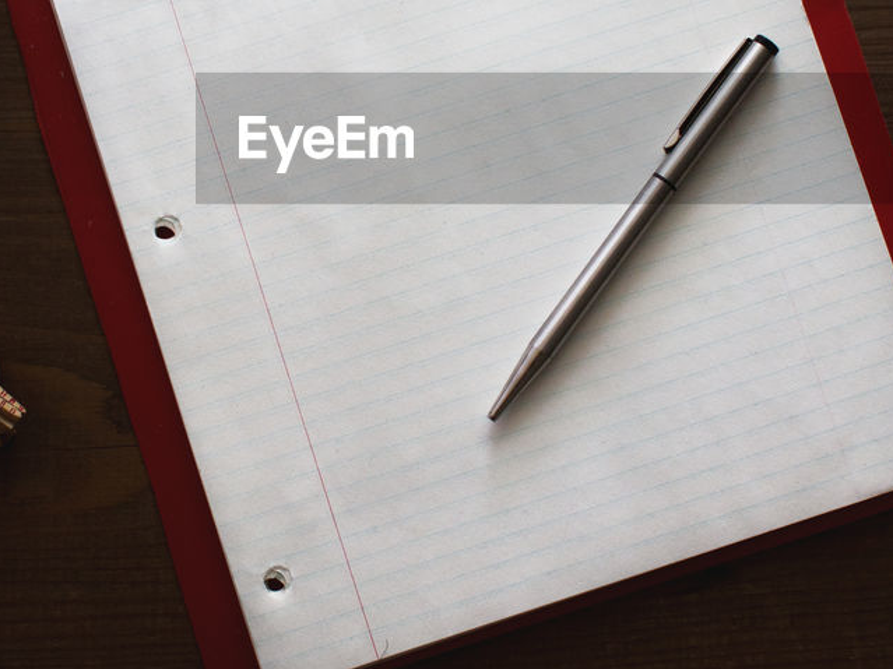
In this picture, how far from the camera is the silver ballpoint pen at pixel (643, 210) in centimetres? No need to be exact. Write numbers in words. forty-four centimetres
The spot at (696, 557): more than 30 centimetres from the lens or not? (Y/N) Y
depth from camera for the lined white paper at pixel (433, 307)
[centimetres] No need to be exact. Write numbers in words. forty-five centimetres
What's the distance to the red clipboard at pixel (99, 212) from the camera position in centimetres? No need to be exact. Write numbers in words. forty-five centimetres
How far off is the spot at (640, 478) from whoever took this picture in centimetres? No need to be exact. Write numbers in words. forty-four centimetres
